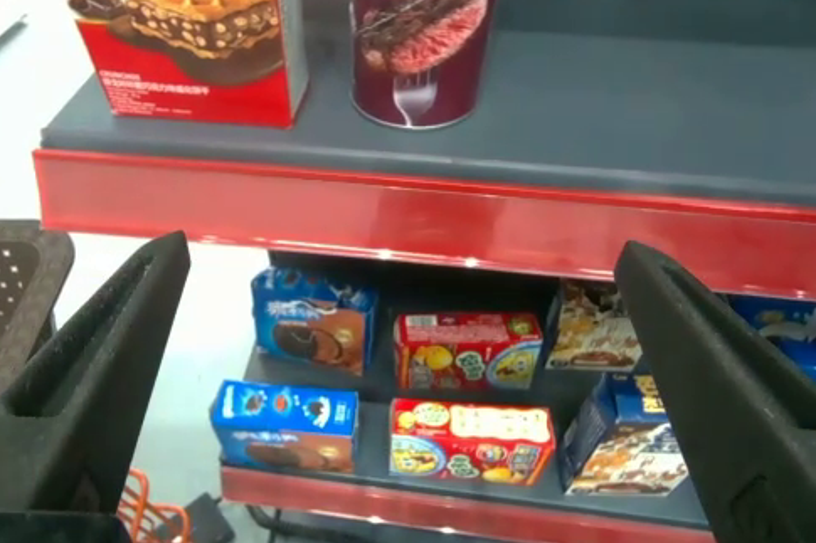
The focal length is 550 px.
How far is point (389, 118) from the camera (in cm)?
26.7
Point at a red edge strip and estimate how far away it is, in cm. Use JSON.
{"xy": [577, 532], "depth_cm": 55.1}
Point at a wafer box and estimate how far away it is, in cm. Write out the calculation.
Position in the image: (192, 39)
Edge pixels: (90, 52), (303, 52)
Span in pixels = 303 − 90 = 213 px
True span ≈ 10.0 cm
Depth = focal length × true span / span in pixels = 550 × 10.0 / 213 = 25.8 cm
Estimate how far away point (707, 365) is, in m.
0.096
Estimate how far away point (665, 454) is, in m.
0.478
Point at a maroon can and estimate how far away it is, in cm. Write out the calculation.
Position in the image: (419, 17)
Edge pixels: (354, 53), (483, 53)
Span in pixels = 483 − 354 = 129 px
True span ≈ 5.9 cm
Depth = focal length × true span / span in pixels = 550 × 5.9 / 129 = 25.2 cm
